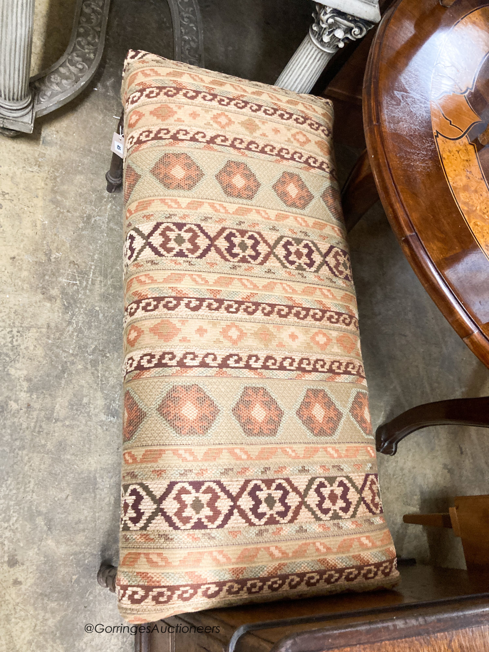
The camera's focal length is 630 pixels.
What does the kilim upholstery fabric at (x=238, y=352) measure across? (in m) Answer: 0.43 m
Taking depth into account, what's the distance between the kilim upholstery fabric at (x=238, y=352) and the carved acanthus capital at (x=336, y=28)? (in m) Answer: 0.80 m
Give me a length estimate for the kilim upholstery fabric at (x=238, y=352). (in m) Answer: 0.95 m
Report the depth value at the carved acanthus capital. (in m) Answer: 1.40 m
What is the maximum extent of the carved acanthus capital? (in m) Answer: 0.14 m
